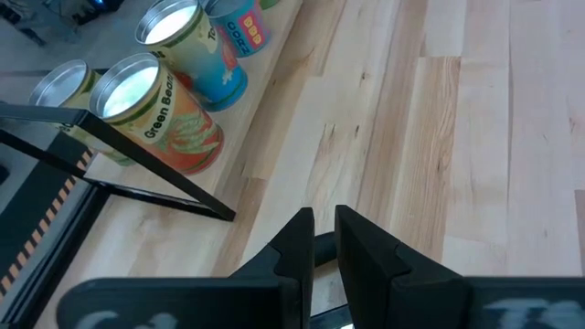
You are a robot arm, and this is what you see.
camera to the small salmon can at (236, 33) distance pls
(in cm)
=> approx. 34.1cm
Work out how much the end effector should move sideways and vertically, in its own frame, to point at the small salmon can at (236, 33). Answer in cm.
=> 7.9cm left, then 8.5cm up
